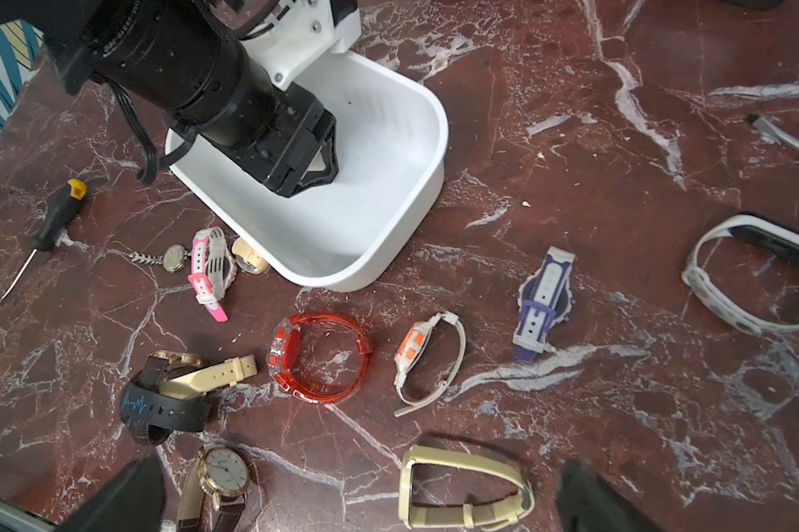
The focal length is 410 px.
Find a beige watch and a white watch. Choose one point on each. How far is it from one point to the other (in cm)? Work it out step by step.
Beige watch: at (489, 516), depth ≈ 24.8 cm
White watch: at (747, 227), depth ≈ 24.7 cm
Difference across the image ≈ 22.7 cm
Depth difference = 24.8 − 24.7 = 0.1 cm
Straight-line distance = √(difference across the image² + depth difference²) = √(22.7² + 0.1²) = 22.7 cm
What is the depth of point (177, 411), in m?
0.296
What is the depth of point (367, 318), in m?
0.326
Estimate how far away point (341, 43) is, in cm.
30.1
